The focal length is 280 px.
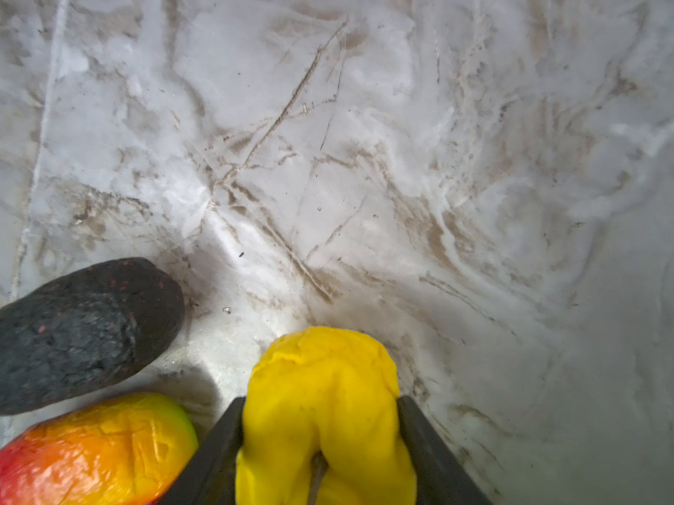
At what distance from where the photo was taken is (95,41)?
0.15 metres

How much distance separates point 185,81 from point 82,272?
10.3 cm

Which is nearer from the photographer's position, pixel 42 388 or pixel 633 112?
pixel 42 388

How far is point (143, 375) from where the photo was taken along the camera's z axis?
5.62 inches

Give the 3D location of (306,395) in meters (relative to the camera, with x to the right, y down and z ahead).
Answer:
(-0.009, 0.038, 0.081)

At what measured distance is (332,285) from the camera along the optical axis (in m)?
0.14

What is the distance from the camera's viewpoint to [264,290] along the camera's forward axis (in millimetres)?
145

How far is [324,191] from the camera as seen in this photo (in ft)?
0.48

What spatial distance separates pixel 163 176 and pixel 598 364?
23.7 centimetres

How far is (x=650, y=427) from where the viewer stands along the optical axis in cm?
14.6

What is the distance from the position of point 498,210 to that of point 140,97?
197 mm

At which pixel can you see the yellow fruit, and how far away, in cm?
(317, 376), 8.2 cm

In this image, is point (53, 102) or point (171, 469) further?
point (53, 102)

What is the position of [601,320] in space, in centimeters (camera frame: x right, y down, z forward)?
(13.0, 3.1, 14.7)

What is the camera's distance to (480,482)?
14.4 cm

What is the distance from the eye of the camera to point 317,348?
0.294 ft

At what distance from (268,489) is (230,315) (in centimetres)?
8.2

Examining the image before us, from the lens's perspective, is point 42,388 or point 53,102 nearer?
point 42,388
